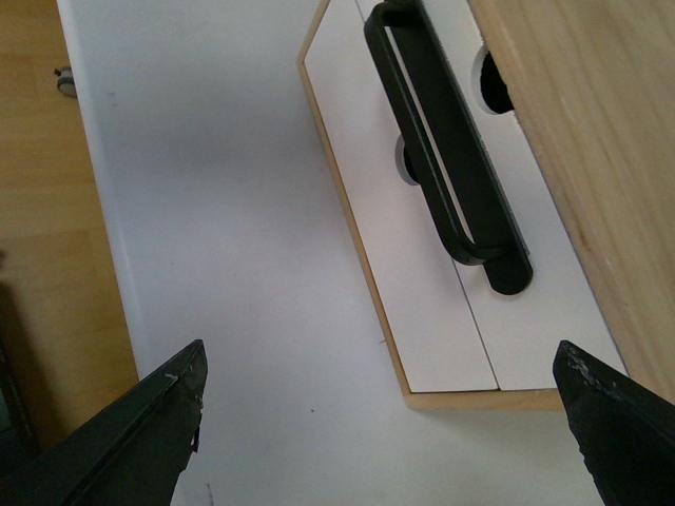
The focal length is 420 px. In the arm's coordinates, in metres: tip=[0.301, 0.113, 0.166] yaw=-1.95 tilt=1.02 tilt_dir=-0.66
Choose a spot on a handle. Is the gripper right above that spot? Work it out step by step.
Handle: at (437, 127)
Spot straight below the gripper: (212, 416)
Offset right in the picture ≈ 0.075 m
Offset up in the picture ≈ 0.143 m
Picture right, in the arm's axes = (cos(yaw), sin(yaw)) = (cos(-1.95), sin(-1.95)) = (-0.370, -0.929)
Picture up, in the arm's axes = (-sin(yaw), cos(yaw)) = (0.929, -0.370)
Move = offset right * picture right + offset up * picture up = 0.075 * (-0.370, -0.929) + 0.143 * (0.929, -0.370) = (0.105, -0.123) m
New position = tip + move = (0.301, 0.113) + (0.105, -0.123) = (0.406, -0.010) m
Length of the move = sqrt(0.105^2 + (-0.123)^2) = 0.162 m
Lined up (within 0.02 m)? 0.162 >= 0.02, so no
